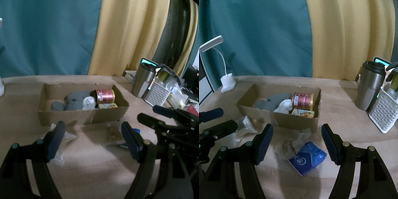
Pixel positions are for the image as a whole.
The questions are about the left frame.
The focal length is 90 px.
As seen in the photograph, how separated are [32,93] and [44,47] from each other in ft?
0.70

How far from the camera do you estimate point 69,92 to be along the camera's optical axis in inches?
12.15

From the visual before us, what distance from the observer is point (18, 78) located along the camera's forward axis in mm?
349

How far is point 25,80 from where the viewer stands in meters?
0.35

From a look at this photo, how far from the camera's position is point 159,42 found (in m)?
0.69

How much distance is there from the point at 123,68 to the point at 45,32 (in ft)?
1.66

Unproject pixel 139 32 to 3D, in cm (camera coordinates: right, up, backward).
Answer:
(26.5, 41.3, -44.3)

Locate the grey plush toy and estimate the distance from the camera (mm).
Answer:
(76, 100), 268 mm

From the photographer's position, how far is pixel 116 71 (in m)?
0.57

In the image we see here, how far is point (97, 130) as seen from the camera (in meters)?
0.26

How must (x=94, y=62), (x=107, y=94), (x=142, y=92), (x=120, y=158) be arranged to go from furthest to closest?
1. (x=94, y=62)
2. (x=142, y=92)
3. (x=107, y=94)
4. (x=120, y=158)

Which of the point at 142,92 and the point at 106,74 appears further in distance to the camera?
the point at 106,74

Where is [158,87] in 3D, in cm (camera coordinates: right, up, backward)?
(26.1, 5.2, -35.8)

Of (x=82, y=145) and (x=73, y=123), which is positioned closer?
(x=82, y=145)

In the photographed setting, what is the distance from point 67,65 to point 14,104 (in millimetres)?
317

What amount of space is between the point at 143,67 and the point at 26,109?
48.1 centimetres

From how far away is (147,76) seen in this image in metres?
0.37

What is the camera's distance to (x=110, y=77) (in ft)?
1.85
